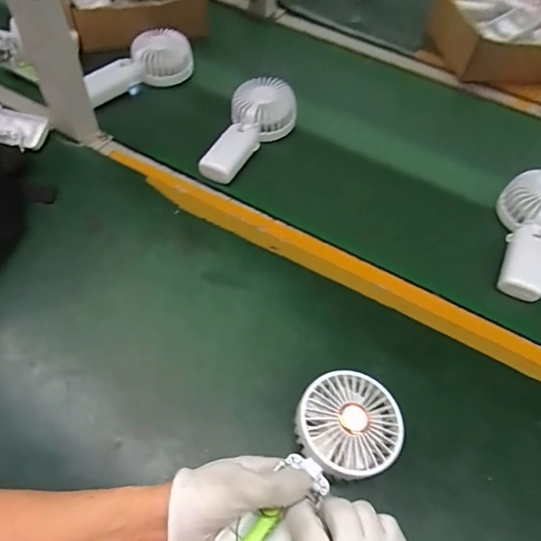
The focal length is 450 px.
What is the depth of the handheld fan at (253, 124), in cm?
60.0
